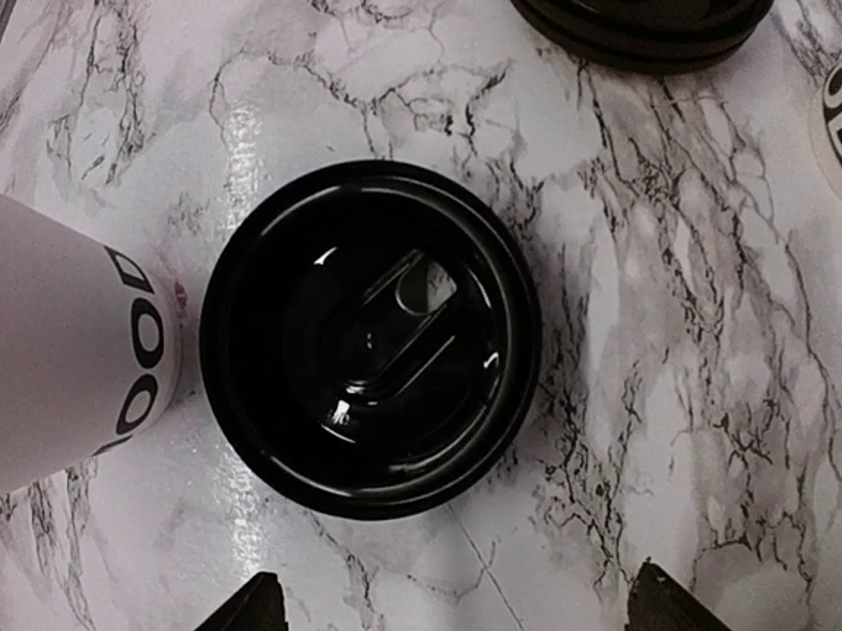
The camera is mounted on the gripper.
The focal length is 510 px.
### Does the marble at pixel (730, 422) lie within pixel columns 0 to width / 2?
no

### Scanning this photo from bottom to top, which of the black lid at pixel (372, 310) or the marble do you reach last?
the black lid

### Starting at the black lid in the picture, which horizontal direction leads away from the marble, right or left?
left

